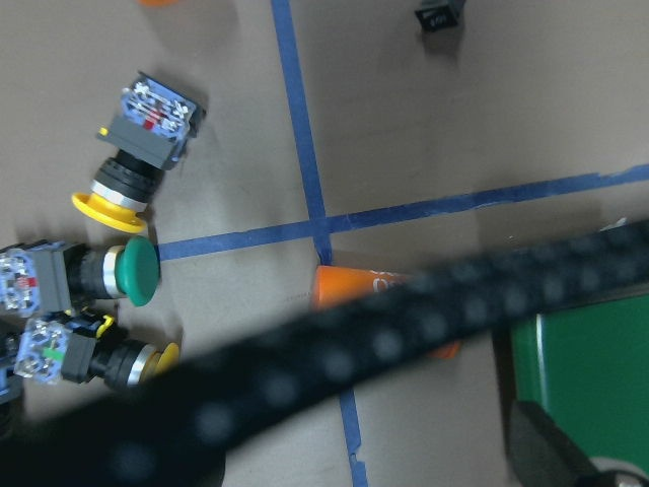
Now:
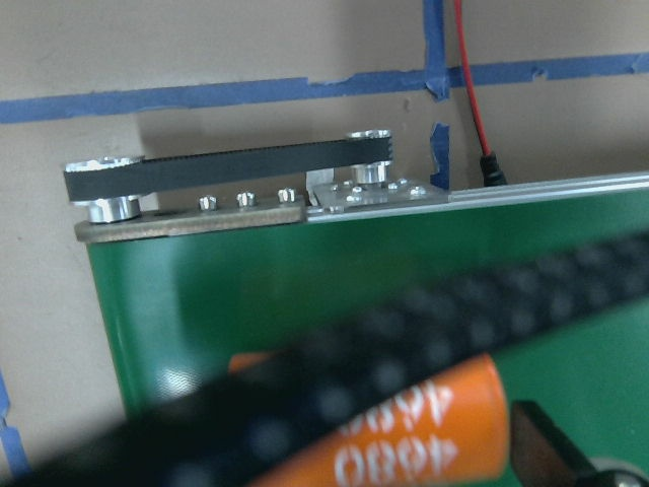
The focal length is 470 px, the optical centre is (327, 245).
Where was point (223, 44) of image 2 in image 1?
[540, 154]
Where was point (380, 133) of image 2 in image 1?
out of view
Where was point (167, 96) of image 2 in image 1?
[498, 195]
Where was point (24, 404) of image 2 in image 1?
[373, 442]
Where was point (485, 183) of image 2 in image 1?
out of view
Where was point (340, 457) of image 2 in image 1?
out of view
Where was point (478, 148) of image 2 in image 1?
out of view
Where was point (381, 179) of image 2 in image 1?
out of view
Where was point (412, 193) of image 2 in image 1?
out of view
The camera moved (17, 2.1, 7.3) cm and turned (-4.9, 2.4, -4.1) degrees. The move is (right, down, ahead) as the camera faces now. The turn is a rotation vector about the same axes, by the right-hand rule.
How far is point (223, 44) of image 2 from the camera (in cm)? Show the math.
Same point in image 1: (540, 154)
Lens distortion: small
Without the rotation = (540, 154) rotated by (4.9, -2.4, 4.1) degrees = (528, 129)
Shift in x = 528 - 223 = 305 px
Pixels from centre = 528 - 327 = 201 px
Depth = (focal length · move right - pixels from centre · move ahead) / shift = (470 · 17 - 201 · 7.3) / 305 = (7990 - 1467.3) / 305 = 6522.7 / 305 = 21.4 cm
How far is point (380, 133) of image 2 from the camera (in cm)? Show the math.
Same point in image 1: out of view, so can't triangulate
Depth ≈ 19.5 cm
